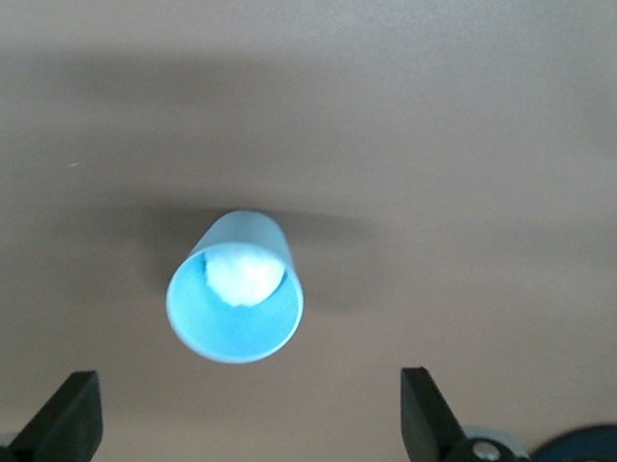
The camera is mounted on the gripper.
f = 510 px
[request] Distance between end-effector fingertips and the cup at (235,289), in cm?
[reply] 18.4
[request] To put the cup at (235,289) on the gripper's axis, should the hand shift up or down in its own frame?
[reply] down
